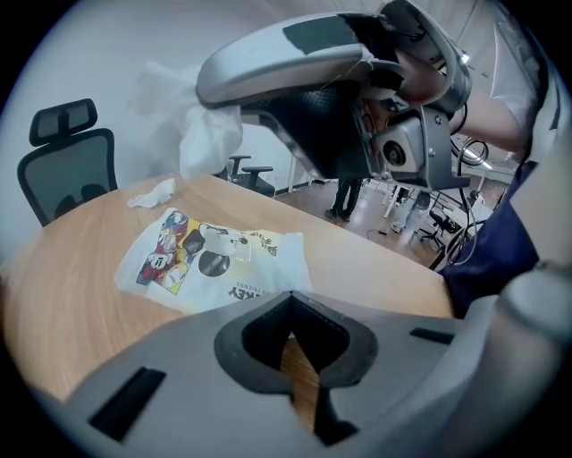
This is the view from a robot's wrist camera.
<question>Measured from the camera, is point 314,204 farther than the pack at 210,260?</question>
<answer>yep</answer>
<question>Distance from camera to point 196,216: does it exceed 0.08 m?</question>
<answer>yep</answer>
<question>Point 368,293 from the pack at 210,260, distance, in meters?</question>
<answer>Somewhere around 0.154 m.</answer>
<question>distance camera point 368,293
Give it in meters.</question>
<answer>Looks like 0.124 m.</answer>
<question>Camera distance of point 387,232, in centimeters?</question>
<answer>Depth: 210.5 cm.</answer>
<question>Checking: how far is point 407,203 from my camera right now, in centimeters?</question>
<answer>Close to 218.1 cm.</answer>
